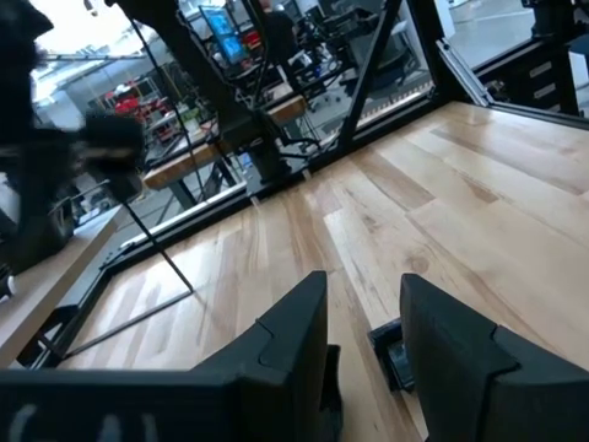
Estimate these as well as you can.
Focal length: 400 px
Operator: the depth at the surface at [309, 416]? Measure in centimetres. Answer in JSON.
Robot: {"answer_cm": 7.5}
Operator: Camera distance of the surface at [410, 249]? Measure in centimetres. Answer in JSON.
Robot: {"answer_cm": 39.2}
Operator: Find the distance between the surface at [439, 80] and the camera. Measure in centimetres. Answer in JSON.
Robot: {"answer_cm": 75.4}
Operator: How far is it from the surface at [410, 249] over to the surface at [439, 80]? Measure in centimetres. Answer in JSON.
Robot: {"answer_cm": 50.2}
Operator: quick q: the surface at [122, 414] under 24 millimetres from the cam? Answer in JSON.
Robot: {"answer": false}
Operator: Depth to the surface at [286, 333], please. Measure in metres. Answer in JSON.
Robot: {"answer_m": 0.070}
